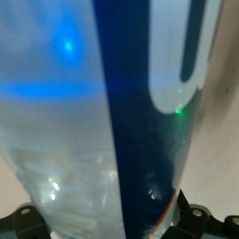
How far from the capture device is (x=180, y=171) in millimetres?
167

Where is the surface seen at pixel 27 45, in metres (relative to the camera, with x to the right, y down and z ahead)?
(-0.041, -0.033, 0.088)

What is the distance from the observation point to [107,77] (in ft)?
0.311

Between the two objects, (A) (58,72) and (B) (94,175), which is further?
(B) (94,175)

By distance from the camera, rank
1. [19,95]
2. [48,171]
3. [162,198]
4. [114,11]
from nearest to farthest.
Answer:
[114,11] < [19,95] < [48,171] < [162,198]

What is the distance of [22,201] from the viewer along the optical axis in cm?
19.2

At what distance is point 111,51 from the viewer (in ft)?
0.287

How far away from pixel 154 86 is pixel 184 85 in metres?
0.020

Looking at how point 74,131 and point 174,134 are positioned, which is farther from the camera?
point 174,134

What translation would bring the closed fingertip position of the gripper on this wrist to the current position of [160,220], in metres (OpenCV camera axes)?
(0.034, 0.015, -0.017)

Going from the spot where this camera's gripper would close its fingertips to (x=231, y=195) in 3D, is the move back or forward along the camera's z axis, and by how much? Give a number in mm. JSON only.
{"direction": "forward", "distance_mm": 39}

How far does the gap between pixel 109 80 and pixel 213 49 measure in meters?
0.059

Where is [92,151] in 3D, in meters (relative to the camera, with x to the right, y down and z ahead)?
(-0.016, 0.020, 0.118)

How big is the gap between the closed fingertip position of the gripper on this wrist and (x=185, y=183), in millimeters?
69

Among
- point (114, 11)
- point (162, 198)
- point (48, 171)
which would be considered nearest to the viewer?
point (114, 11)

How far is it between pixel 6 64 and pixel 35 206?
82 mm

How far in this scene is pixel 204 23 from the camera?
8.9cm

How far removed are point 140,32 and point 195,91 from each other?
0.174 feet

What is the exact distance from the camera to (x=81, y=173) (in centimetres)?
12.4

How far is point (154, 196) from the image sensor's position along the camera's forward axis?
0.146 metres

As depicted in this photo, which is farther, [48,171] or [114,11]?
[48,171]

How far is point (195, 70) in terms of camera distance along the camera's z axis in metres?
0.104

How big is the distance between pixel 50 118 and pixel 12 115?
0.075 ft

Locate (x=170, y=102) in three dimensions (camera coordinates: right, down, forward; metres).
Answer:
(0.030, -0.010, 0.112)

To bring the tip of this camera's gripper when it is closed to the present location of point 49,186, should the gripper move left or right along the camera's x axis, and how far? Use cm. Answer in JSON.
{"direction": "left", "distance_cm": 4.6}

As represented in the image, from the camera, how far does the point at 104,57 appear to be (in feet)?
0.292

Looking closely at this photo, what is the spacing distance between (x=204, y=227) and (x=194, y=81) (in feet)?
0.256
